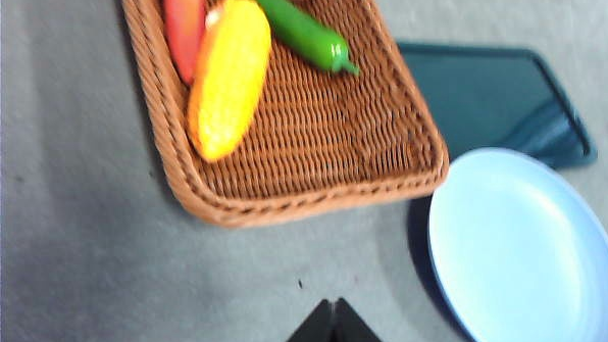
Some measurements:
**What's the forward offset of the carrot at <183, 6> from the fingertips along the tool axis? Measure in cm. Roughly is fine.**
25 cm

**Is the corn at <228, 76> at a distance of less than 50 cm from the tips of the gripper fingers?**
yes

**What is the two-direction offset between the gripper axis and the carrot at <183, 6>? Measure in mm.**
108 mm to the left and 84 mm up

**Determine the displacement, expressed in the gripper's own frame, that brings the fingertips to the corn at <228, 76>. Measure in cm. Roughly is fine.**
7 cm to the left, 4 cm up and 21 cm forward

